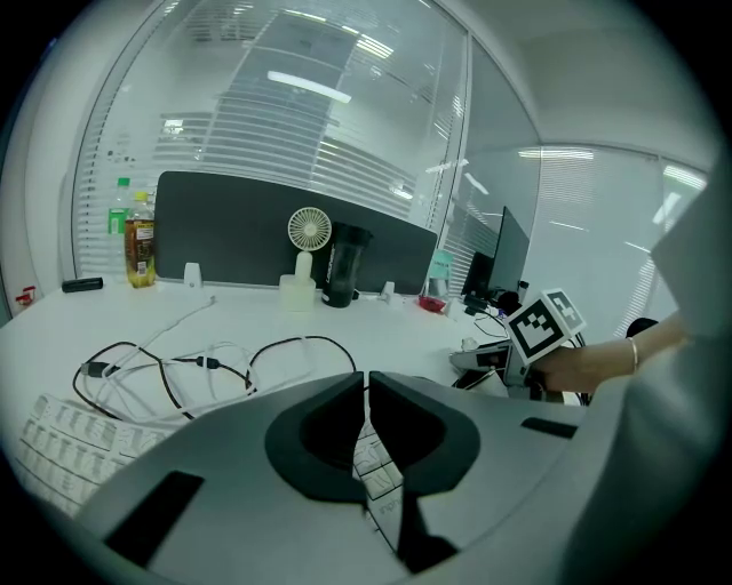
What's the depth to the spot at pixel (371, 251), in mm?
479

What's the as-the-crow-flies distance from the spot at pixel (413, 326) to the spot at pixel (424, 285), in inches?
10.6

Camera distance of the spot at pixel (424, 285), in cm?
63.2

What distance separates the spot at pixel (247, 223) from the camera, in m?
0.316

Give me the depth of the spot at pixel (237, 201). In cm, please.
28.9

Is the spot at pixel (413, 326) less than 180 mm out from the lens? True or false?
False

